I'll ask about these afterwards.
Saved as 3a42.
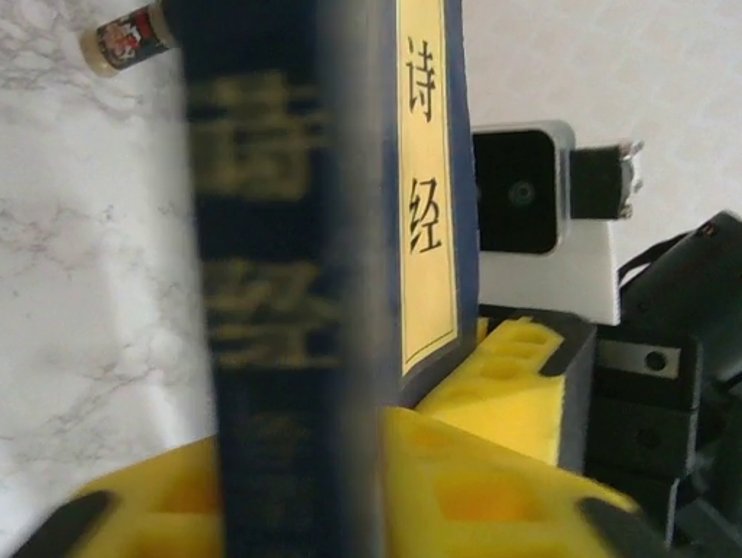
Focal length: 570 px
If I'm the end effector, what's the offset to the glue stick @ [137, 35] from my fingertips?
16.8 centimetres left, 0.8 centimetres up, 40.0 centimetres forward

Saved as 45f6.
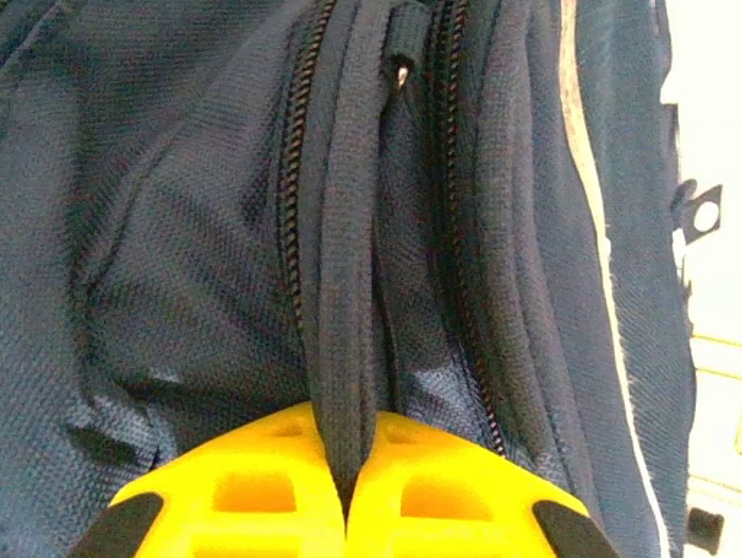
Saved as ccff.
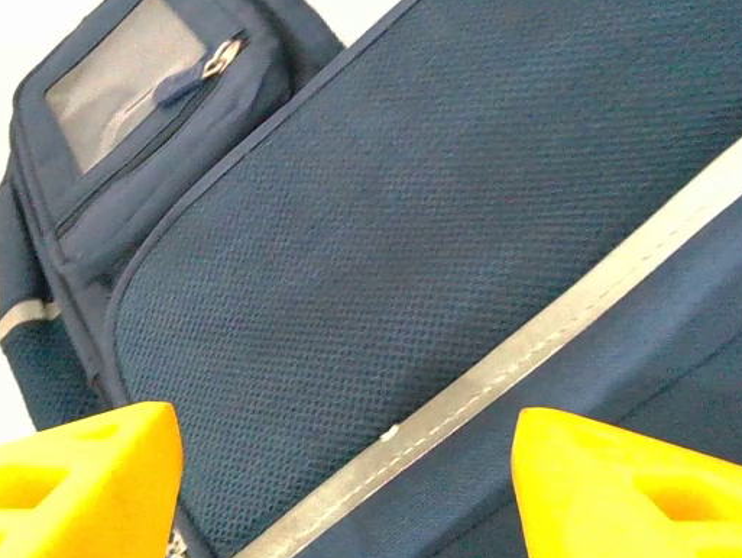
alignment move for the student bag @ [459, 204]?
2.7 centimetres right, 1.7 centimetres up

